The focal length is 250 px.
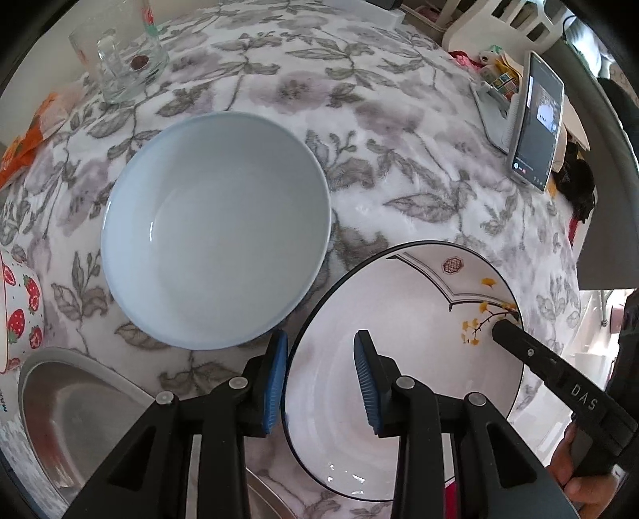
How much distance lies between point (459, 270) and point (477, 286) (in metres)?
0.02

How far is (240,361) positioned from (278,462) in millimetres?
82

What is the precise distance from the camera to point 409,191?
0.16m

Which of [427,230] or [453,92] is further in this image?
[453,92]

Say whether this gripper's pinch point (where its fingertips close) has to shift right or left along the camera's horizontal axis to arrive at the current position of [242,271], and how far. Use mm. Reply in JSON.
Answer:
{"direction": "left", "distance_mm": 41}

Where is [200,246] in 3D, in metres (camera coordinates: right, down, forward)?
(-0.065, -0.015, 0.124)

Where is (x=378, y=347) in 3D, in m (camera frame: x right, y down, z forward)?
(0.037, 0.046, 0.146)

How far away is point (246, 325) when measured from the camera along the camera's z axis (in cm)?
9.9

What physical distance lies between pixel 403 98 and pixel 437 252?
15.4 centimetres

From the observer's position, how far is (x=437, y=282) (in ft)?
0.48

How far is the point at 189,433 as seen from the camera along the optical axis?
63 mm

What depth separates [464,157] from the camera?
0.18m

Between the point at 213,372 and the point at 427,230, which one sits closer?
the point at 213,372

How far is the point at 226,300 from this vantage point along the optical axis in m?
0.12

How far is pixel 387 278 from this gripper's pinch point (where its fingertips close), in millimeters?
53

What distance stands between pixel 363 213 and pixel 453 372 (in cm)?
13.5

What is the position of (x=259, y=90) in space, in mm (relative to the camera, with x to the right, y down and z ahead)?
(-47, -146, 151)

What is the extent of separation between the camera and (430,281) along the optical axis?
0.484ft

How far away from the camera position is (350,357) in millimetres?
144

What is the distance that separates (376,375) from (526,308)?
0.20 metres

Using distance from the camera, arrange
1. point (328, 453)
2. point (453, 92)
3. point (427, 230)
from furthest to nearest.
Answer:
point (453, 92) → point (427, 230) → point (328, 453)

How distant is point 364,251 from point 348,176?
5.3 centimetres

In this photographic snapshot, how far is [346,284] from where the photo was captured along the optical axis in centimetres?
12.7

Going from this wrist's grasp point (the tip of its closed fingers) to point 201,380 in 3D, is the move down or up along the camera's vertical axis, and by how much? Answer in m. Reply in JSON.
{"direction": "down", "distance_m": 0.033}

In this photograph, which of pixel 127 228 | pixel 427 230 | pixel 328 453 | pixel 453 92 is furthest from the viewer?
pixel 453 92

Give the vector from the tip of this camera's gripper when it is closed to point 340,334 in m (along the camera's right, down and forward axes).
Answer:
(0.013, 0.000, 0.009)

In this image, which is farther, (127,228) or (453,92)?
(453,92)
